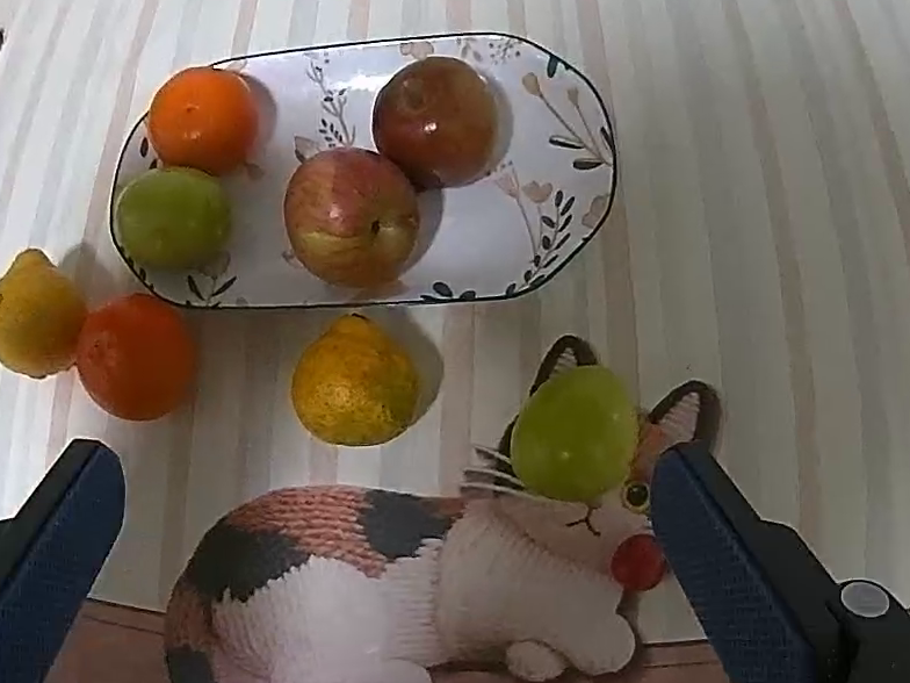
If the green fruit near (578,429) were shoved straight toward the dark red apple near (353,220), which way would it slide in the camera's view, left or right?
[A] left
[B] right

[A] left

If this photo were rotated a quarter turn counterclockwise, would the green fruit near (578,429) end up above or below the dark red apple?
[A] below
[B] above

[B] above

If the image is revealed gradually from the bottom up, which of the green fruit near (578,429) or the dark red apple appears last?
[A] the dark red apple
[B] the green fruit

[A] the dark red apple

